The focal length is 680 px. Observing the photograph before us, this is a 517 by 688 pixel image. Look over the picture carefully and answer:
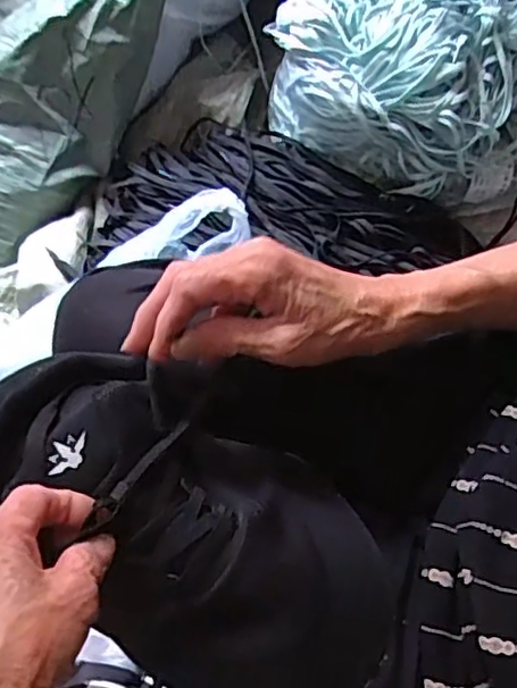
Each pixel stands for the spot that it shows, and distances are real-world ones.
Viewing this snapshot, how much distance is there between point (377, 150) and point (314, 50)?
14.1 cm

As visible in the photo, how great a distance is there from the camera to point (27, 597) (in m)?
0.277

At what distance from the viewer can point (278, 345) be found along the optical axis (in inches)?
13.84

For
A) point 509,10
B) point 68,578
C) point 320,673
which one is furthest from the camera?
point 509,10

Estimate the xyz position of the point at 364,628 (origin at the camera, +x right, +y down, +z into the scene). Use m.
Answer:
(0.057, 0.153, 0.360)

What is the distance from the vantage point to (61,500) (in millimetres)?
349

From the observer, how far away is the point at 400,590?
1.192 feet

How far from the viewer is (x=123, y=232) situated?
0.941 meters

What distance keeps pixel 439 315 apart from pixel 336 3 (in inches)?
25.09

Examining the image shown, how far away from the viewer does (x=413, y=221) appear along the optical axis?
2.867 ft

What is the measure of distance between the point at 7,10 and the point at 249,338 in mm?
786

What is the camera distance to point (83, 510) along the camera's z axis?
0.353 m

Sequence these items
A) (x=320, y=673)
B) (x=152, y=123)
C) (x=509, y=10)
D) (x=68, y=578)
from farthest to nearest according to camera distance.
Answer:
(x=152, y=123) > (x=509, y=10) > (x=320, y=673) > (x=68, y=578)

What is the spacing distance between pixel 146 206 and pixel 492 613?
0.738 metres

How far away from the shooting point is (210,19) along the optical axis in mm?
1072

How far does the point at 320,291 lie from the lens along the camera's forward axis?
0.353 meters

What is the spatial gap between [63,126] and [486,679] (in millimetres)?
865

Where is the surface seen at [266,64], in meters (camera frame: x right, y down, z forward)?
(0.017, -0.440, 1.095)

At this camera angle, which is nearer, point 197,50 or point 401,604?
point 401,604

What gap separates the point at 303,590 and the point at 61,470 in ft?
0.466

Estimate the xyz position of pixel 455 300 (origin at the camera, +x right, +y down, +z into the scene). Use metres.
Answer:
(0.109, -0.024, 0.369)

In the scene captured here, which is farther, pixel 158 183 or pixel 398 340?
pixel 158 183

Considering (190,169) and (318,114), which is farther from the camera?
(190,169)
